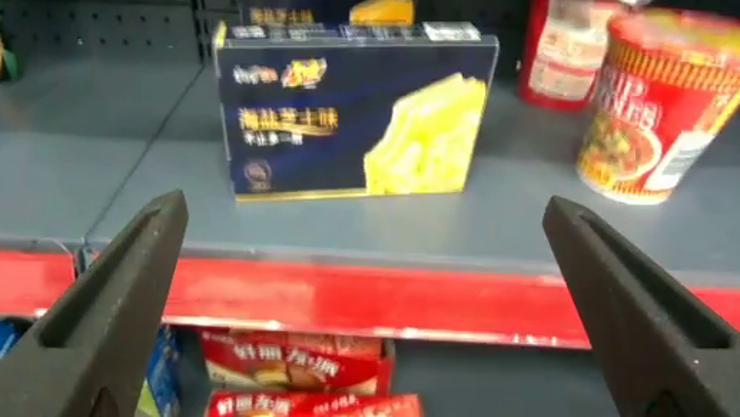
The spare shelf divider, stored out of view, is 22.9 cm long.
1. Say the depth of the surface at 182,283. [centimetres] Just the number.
27.0
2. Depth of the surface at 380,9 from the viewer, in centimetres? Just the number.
43.2
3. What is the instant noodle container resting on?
the grey upper shelf
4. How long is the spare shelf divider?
The spare shelf divider is 22.9 cm long.
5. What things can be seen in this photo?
There are store shelves with a red front edge, dark blue and yellow boxes, a red noodle cup, a red container with a white label, red packages on the lower shelf, and two gripper fingers.
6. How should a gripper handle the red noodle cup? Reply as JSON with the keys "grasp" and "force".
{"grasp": "around the sides of the cup, keeping it upright", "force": "gentle, so the cup is not crushed"}
